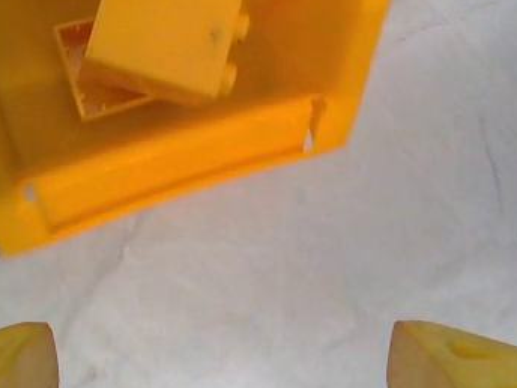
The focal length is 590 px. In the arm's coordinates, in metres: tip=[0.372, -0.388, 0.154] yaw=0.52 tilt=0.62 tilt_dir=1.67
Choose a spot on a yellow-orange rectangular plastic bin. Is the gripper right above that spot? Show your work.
Yellow-orange rectangular plastic bin: pixel (182, 163)
Where the gripper would land: (119, 265)
Error right in the picture: about 0.014 m
Error up in the picture: about 0.036 m
Picture right, in the arm's axes = (cos(yaw), sin(yaw)) = (cos(0.52), sin(0.52)) = (0.868, 0.497)
Picture up, in the arm's axes = (-sin(yaw), cos(yaw)) = (-0.497, 0.868)
Move = error right * picture right + error up * picture up = 0.014 * (0.868, 0.497) + 0.036 * (-0.497, 0.868) = (-0.006, 0.038) m
New position = tip + move = (0.372, -0.388) + (-0.006, 0.038) = (0.366, -0.350) m
Distance to move = sqrt((-0.006)^2 + 0.038^2) = 0.038 m
Lined up (within 0.02 m)? 0.038 >= 0.02, so no
